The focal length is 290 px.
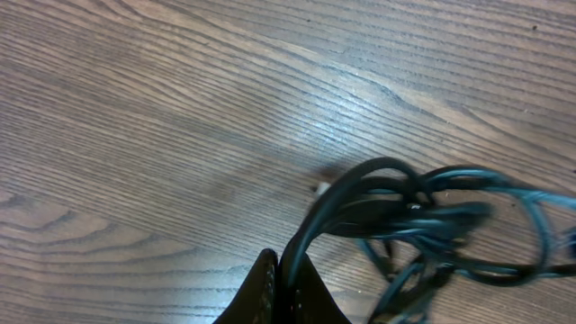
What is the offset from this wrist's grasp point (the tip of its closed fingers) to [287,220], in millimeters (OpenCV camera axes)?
(0, 10, 126)

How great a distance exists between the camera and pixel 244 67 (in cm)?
21.0

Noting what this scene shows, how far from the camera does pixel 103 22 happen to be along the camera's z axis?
0.664 feet

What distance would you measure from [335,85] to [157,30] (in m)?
0.13

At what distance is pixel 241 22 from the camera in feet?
0.68

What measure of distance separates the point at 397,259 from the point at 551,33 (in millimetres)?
207

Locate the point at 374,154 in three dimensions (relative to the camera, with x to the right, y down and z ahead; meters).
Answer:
(0.065, -0.006, 0.220)

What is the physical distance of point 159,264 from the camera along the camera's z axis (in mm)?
219

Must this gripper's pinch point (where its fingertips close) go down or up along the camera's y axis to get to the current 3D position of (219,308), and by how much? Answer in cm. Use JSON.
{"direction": "down", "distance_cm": 7.9}

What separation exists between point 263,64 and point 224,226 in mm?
122

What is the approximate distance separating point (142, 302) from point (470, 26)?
32.3cm

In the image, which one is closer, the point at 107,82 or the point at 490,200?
the point at 107,82

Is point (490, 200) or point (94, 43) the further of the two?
point (490, 200)

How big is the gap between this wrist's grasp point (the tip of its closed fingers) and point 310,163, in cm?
12.8

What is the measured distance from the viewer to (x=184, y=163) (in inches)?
8.41

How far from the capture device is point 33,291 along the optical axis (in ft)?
0.71

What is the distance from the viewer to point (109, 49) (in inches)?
8.03

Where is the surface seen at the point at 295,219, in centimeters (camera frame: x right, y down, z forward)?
(0.5, 4.3, 22.1)

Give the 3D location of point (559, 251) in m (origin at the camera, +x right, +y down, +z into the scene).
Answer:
(0.219, 0.072, 0.235)

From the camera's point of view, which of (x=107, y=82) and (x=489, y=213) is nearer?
(x=107, y=82)

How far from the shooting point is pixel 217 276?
223 millimetres

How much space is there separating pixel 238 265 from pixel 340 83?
0.515ft

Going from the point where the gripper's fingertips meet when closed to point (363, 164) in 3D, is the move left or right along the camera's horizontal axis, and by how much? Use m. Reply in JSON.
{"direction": "right", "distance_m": 0.056}

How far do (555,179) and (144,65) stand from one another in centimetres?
32.5

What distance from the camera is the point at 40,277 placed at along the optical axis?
216 mm
